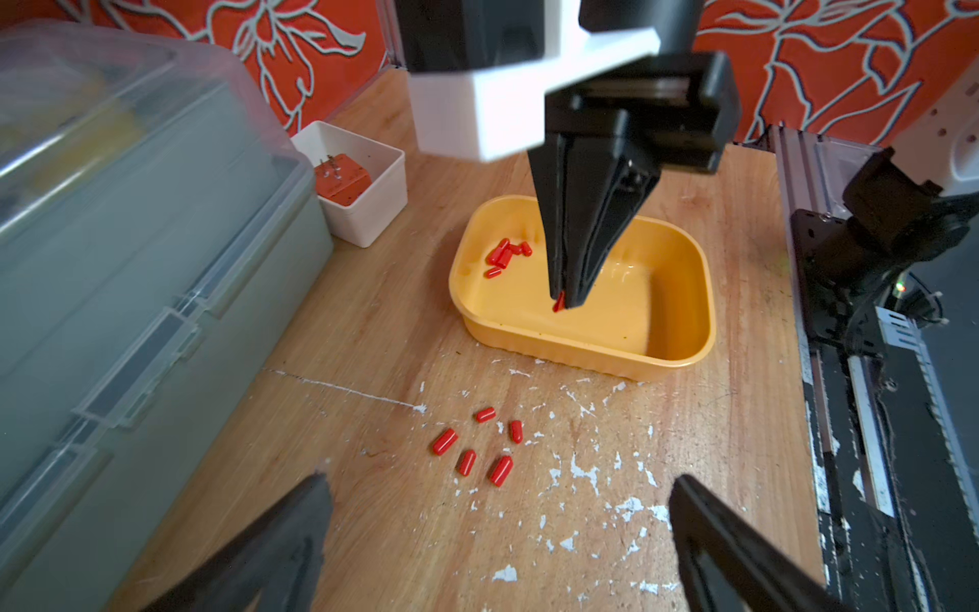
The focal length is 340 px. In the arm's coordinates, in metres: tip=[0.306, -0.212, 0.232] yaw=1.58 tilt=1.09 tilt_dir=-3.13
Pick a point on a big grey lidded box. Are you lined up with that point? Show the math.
Big grey lidded box: pixel (132, 238)
Going straight down, the gripper lands at: (497, 535)
Error right in the image ≈ -0.237 m
Error up in the image ≈ 0.143 m
Image right, in the arm's axes = (cos(yaw), sin(yaw)) = (cos(1.58), sin(1.58)) = (-0.009, 1.000)
Image up, in the arm's axes = (-sin(yaw), cos(yaw)) = (-1.000, -0.009)
Move = error right · image right + error up · image up = -0.237 · (-0.009, 1.000) + 0.143 · (-1.000, -0.009) = (-0.141, -0.238) m
Goal = tip + move = (0.306, -0.212) + (-0.141, -0.238) = (0.165, -0.450) m
Length of the move = √((-0.141)² + (-0.238)²) = 0.277 m
Lined up (within 0.02 m)? 0.277 ≥ 0.02, so no
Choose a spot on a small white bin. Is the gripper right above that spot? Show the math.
Small white bin: pixel (370, 212)
Going straight down, the gripper lands at: (497, 535)
Error right in the image ≈ -0.147 m
Error up in the image ≈ 0.292 m
Image right, in the arm's axes = (cos(yaw), sin(yaw)) = (cos(1.58), sin(1.58)) = (-0.009, 1.000)
Image up, in the arm's axes = (-sin(yaw), cos(yaw)) = (-1.000, -0.009)
Move = error right · image right + error up · image up = -0.147 · (-0.009, 1.000) + 0.292 · (-1.000, -0.009) = (-0.291, -0.150) m
Goal = tip + move = (0.306, -0.212) + (-0.291, -0.150) = (0.015, -0.362) m
Length of the move = √((-0.291)² + (-0.150)²) = 0.327 m
Lined up (within 0.02 m)? 0.327 ≥ 0.02, so no
